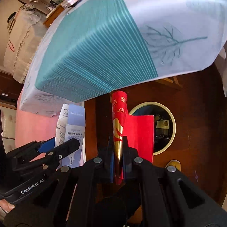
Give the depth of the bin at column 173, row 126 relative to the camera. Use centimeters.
about 41.9 cm
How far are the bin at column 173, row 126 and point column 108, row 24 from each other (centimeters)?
about 44.9 cm
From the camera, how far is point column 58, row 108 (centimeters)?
about 35.3 cm
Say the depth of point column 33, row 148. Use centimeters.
about 14.2 cm
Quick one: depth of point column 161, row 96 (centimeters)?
about 67.9 cm
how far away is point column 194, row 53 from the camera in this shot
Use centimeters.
about 12.6 cm
